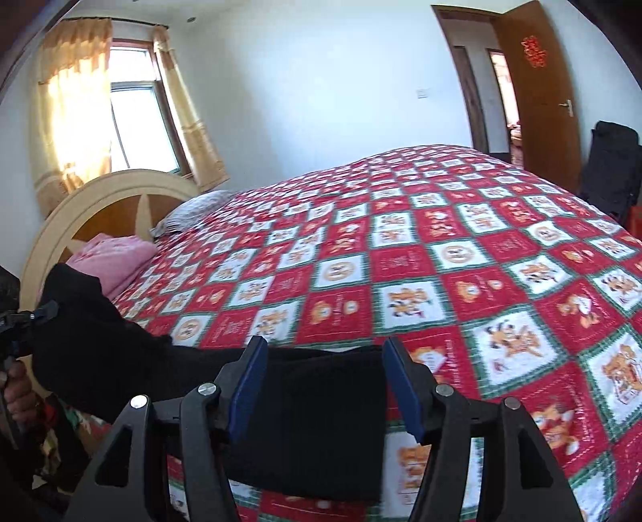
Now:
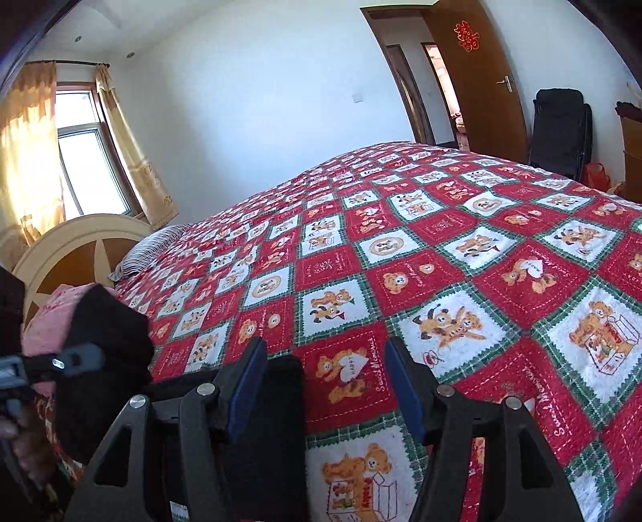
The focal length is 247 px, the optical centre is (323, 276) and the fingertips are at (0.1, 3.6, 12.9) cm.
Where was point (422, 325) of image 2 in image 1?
[492, 335]
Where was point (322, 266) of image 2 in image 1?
[396, 261]
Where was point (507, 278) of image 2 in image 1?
[562, 309]
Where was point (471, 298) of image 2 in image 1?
[532, 320]
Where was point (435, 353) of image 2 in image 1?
[502, 362]
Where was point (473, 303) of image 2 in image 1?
[534, 324]
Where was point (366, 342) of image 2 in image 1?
[443, 342]
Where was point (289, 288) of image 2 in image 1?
[364, 278]
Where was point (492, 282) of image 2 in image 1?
[550, 309]
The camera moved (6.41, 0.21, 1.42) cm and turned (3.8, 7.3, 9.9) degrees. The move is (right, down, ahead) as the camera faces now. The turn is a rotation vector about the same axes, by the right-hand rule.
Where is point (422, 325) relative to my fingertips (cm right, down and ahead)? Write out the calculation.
Same point in image 1: (492, 335)
Lens distortion: too large to triangulate
Depth ≈ 20.0 cm
Right of the camera ≈ 8.6 cm
Down from the camera ≈ 4.3 cm
Offset = (right, down, depth) − fingertips = (8.6, 4.3, 20.0) − (0.1, 3.6, 12.9) = (8.5, 0.7, 7.1) cm
Would the fingertips close on that exact spot? no
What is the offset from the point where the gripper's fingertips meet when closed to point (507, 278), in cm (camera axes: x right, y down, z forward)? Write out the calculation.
Same point in image 1: (562, 309)
Lens distortion: too large to triangulate
Depth ≈ 18.4 cm
Right of the camera ≈ 17.2 cm
Down from the camera ≈ 0.3 cm
Offset = (right, down, depth) − fingertips = (17.2, 0.3, 18.4) − (0.1, 3.6, 12.9) = (17.1, -3.3, 5.5) cm
Would the fingertips close on that exact spot? no
